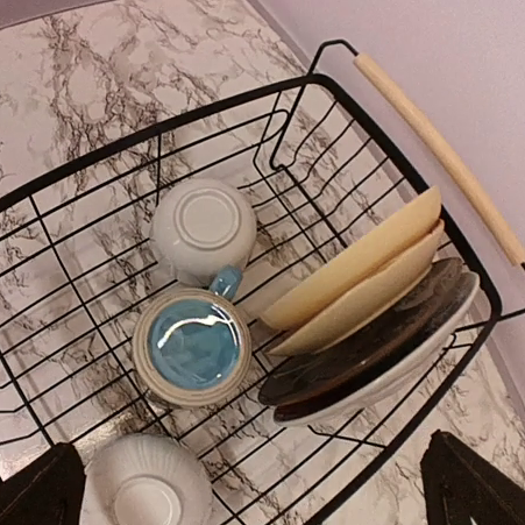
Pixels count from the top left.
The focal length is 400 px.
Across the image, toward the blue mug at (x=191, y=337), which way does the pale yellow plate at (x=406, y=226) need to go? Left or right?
left
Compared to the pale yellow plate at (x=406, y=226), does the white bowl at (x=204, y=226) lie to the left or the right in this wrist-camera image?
left
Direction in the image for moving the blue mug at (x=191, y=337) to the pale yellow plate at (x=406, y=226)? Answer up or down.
up
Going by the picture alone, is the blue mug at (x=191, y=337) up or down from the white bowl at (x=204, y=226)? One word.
down
